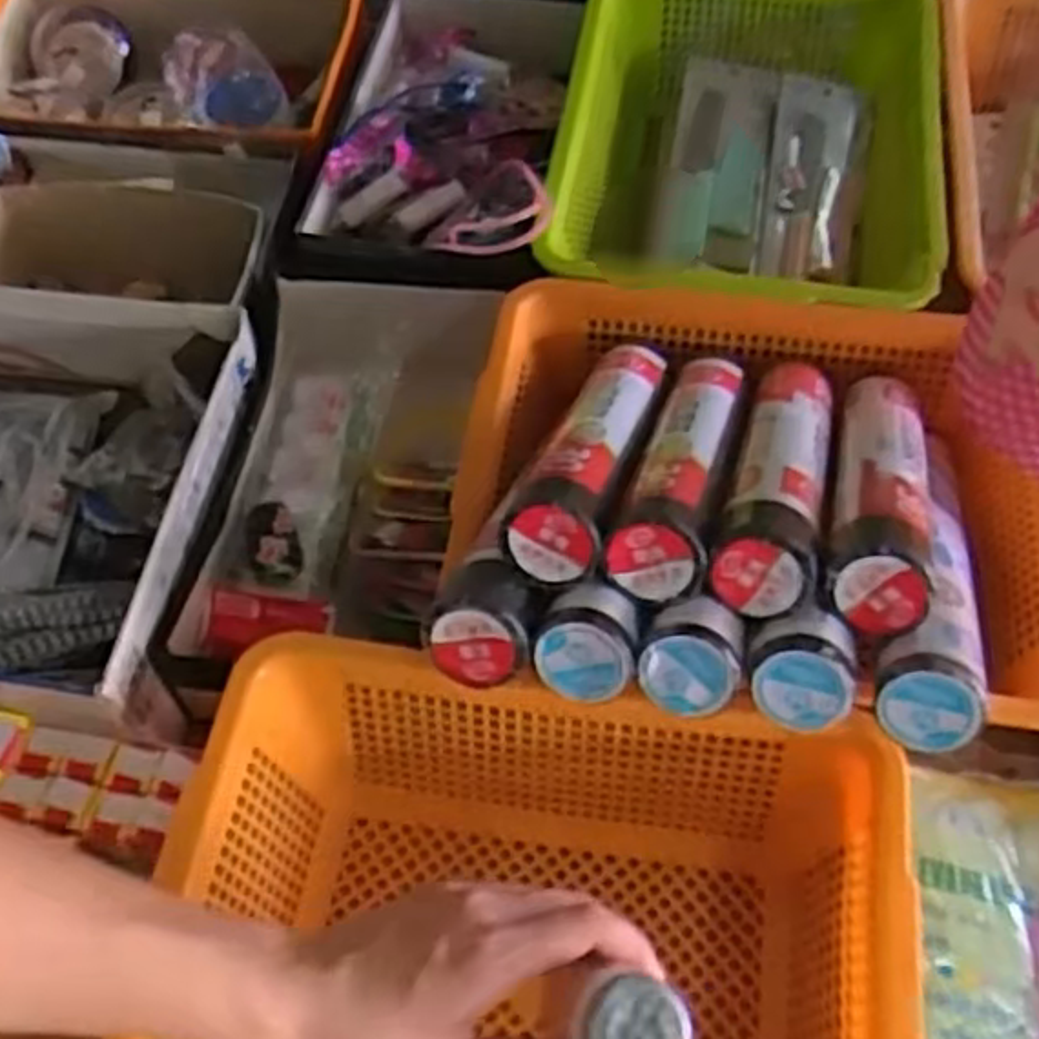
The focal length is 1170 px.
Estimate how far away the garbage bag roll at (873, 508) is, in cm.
69.1
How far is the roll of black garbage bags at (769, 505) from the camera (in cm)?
69.4
